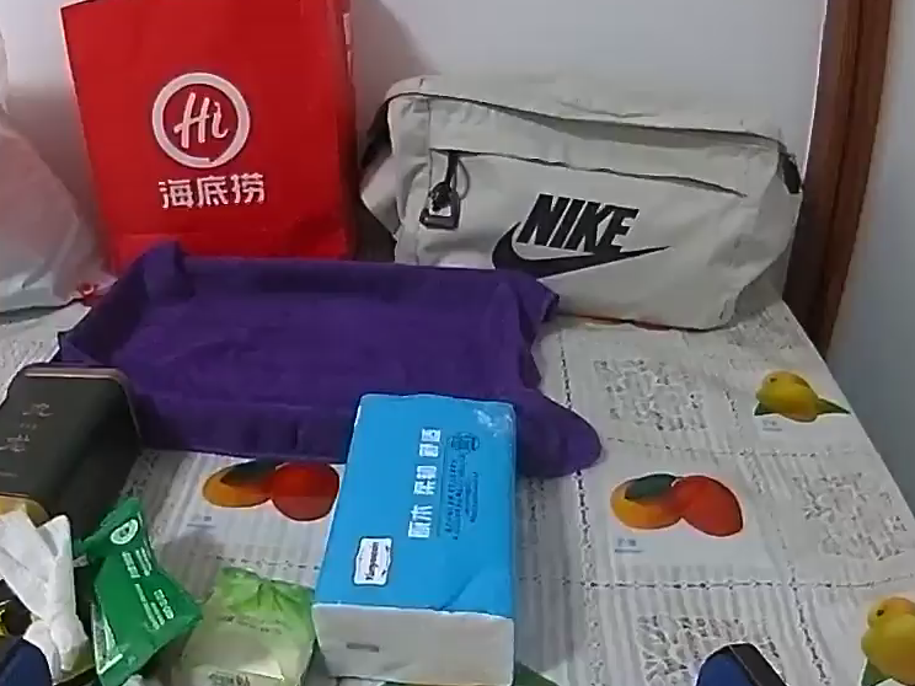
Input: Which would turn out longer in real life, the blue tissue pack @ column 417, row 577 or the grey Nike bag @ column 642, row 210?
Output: The grey Nike bag.
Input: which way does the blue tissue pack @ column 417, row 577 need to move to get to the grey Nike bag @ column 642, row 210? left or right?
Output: Right.
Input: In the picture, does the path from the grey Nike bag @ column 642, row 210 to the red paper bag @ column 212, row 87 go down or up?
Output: Up.
